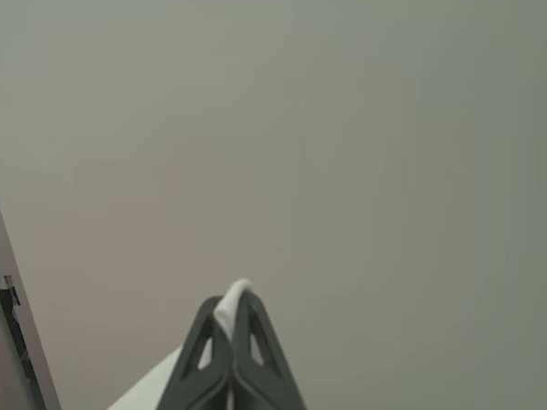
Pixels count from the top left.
Q: Estimate depth: the surface at (429,254). Give it in mm.
A: 443 millimeters
Q: What's the distance from my viewpoint to the surface at (263,203)? Give it in mm.
A: 431 millimeters
Q: Report the depth value at the surface at (299,133). Give it in mm.
A: 420 millimeters
Q: What is the depth value of the surface at (288,319)? Give it in mm.
A: 454 millimeters
Q: Please compute the straight-line distance between the surface at (288,319) and the surface at (263,203). Give it in mm.
A: 122 millimeters
Q: Kindly provide the distance between the surface at (220,236) and the surface at (197,182). Give it in mm.
A: 56 millimeters
Q: Quick check: how far is the surface at (429,254) from the surface at (428,134)? Give it in mm.
A: 110 millimeters
Q: What depth would a depth sensor at the camera report for the surface at (197,182)? Give it in mm.
A: 426 millimeters
